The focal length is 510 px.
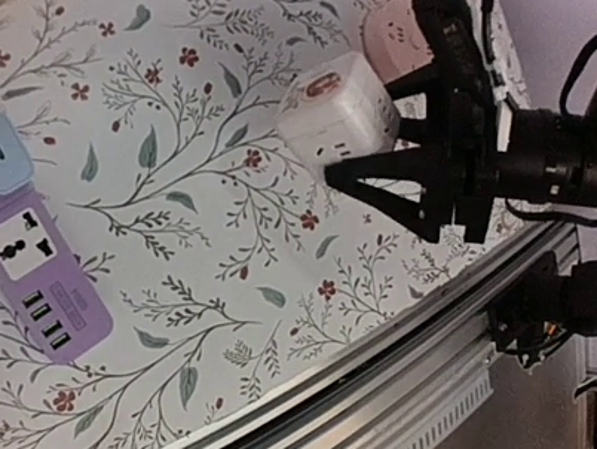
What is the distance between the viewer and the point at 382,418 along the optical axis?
1.575 ft

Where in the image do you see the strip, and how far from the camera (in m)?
[18, 257], 0.267 m

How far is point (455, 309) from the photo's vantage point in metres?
0.561

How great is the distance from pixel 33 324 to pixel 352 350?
0.288 metres

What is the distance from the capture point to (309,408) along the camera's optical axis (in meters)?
0.431

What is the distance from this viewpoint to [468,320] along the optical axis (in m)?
0.573

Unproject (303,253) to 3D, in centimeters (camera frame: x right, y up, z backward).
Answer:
(0.4, -2.5, -43.1)

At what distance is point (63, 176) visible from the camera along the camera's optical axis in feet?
1.031

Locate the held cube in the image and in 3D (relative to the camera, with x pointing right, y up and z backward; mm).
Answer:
[340,116], at (24, 58, -271)

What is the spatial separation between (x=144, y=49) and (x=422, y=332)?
39.0cm

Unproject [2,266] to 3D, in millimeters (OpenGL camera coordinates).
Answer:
(-173, -25, -261)

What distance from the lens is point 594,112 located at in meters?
0.246

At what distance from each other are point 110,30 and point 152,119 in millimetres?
76

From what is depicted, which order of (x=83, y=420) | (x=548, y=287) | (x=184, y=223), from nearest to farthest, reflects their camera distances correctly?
(x=83, y=420)
(x=184, y=223)
(x=548, y=287)

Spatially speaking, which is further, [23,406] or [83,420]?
[83,420]

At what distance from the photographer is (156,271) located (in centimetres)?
35.1

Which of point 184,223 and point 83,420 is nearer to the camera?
point 83,420

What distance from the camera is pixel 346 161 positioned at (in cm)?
29.2

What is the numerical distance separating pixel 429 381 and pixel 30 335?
0.407 metres
